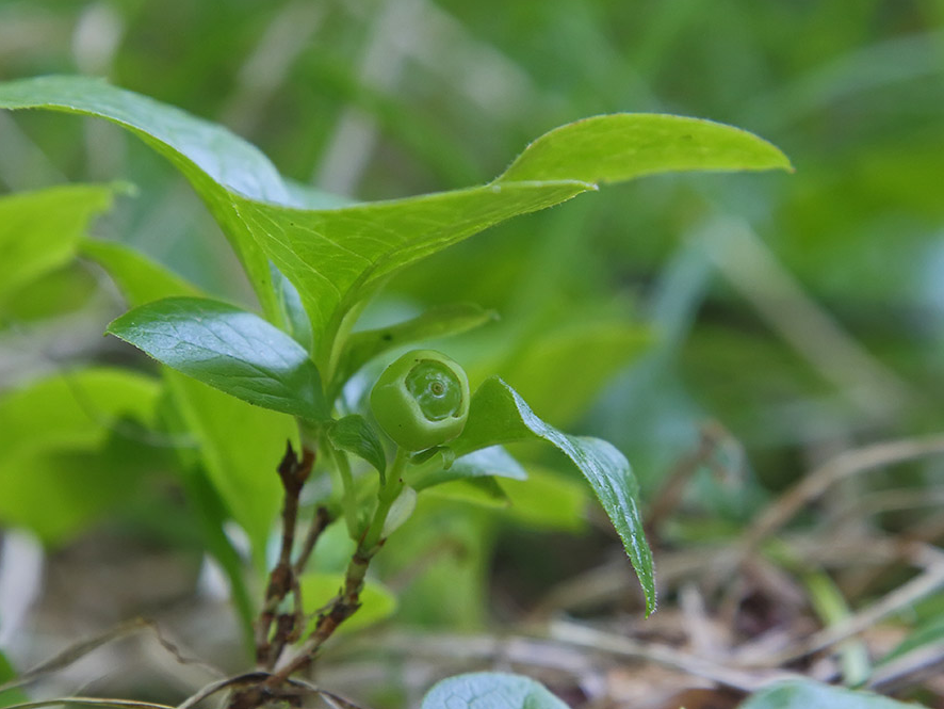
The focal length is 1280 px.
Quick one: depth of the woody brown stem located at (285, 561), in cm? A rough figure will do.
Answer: 9 centimeters.
